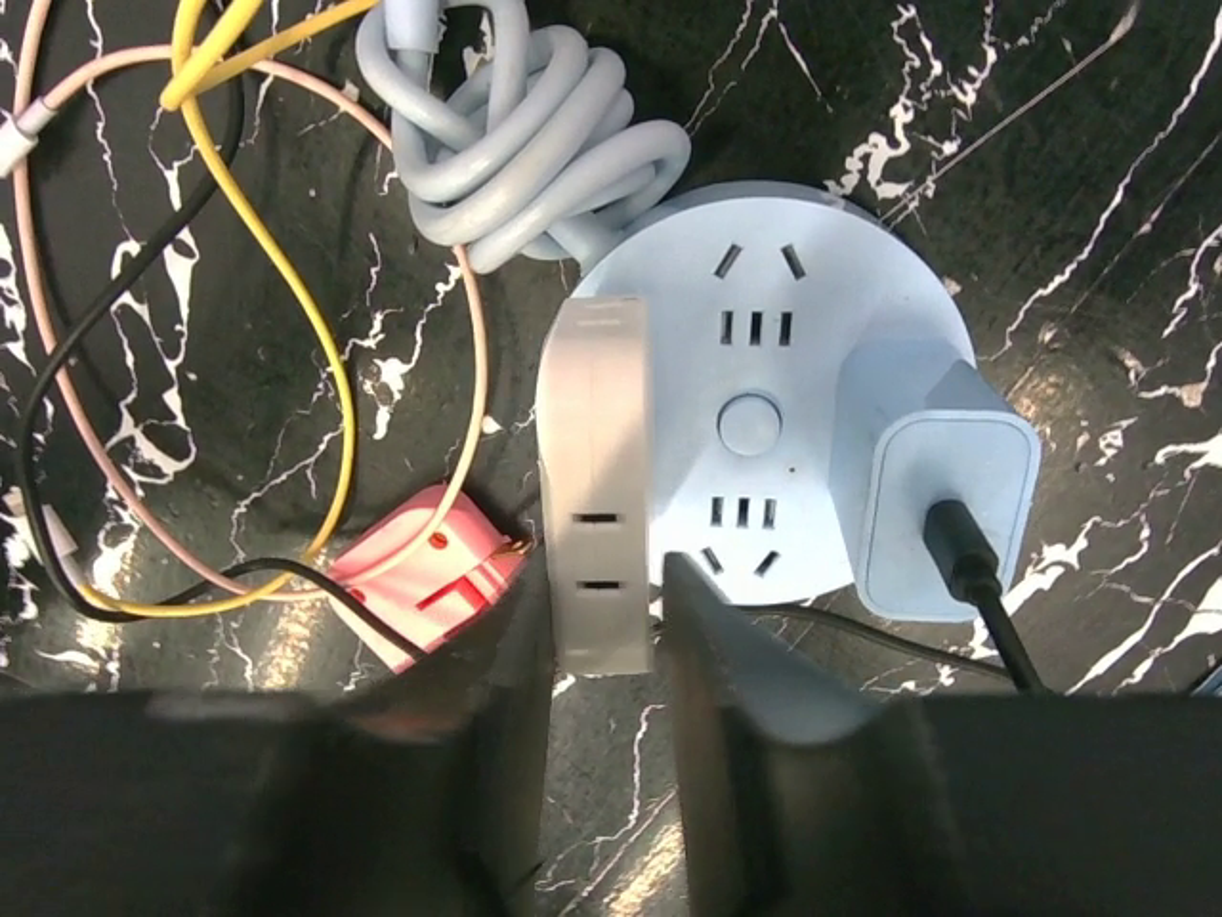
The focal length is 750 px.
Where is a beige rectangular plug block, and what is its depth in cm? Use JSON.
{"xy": [596, 428], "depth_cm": 11.4}
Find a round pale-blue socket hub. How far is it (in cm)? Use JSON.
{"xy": [783, 325], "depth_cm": 16.1}
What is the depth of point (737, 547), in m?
0.186
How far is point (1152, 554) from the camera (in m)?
0.202
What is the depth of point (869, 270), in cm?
15.4
